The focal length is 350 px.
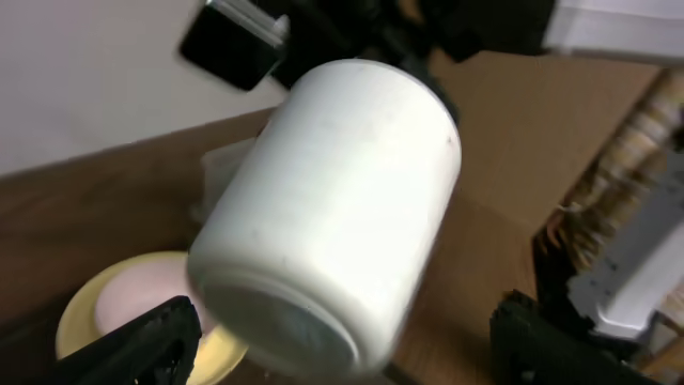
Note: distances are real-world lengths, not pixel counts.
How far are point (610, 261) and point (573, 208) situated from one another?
0.625 m

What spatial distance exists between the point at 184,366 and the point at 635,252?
15.88 inches

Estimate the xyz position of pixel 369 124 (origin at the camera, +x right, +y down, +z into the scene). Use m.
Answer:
(0.008, -0.022, 0.111)

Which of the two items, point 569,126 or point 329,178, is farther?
point 569,126

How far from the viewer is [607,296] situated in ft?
1.158

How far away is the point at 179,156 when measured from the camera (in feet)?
2.223

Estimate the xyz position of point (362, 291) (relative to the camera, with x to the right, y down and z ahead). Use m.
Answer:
(0.005, 0.025, 0.087)

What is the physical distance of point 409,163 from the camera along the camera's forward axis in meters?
0.111

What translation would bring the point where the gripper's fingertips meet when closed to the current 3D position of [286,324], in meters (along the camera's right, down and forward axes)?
(-0.015, 0.003, 0.002)

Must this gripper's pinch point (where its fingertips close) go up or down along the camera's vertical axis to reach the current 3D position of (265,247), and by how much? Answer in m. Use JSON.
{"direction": "up", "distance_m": 0.020}

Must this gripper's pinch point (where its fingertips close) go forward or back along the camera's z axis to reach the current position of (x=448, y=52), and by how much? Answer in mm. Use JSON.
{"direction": "forward", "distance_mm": 126}

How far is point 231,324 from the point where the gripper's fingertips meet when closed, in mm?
38

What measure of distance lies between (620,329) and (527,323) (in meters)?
0.395

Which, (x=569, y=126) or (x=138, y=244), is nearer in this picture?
(x=138, y=244)

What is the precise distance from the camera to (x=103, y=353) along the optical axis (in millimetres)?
63

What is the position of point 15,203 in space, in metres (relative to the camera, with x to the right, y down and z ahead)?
(-0.438, 0.014, 0.457)

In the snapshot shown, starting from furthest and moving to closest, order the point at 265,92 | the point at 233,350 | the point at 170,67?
the point at 265,92
the point at 170,67
the point at 233,350

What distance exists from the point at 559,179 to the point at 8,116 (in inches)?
42.62

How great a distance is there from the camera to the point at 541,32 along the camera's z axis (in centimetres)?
21.2

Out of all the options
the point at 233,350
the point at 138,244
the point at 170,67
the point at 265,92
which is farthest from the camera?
the point at 265,92

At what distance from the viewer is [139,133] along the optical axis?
652 mm

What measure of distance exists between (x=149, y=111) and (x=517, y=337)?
0.722m

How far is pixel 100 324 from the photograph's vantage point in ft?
1.113

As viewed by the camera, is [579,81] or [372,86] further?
[579,81]

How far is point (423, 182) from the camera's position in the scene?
0.113 metres

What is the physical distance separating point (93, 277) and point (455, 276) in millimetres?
566

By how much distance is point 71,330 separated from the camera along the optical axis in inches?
12.95
